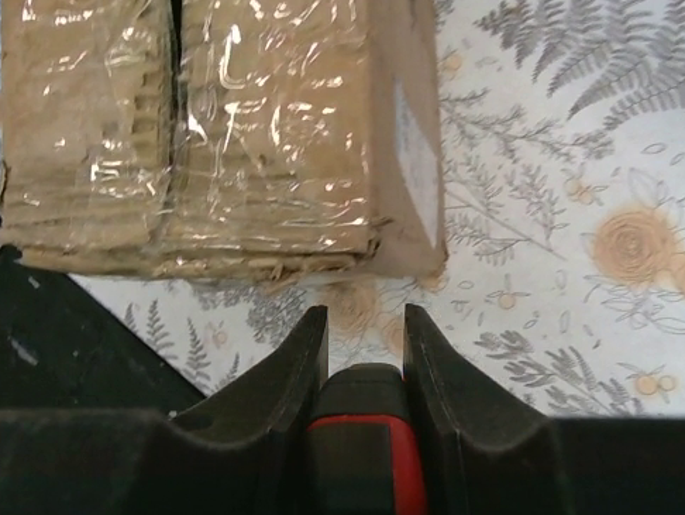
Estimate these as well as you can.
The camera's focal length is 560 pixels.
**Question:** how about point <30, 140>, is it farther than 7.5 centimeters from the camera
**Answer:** Yes.

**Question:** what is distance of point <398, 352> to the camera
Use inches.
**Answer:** It's 13.4 inches away.

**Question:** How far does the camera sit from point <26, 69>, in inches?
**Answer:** Approximately 6.1 inches.

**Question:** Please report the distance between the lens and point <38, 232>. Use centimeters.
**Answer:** It's about 15.0 centimeters away.

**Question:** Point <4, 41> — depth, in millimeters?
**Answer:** The depth is 157 millimeters.

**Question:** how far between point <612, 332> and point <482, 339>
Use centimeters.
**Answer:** I'd say 7.3 centimeters.

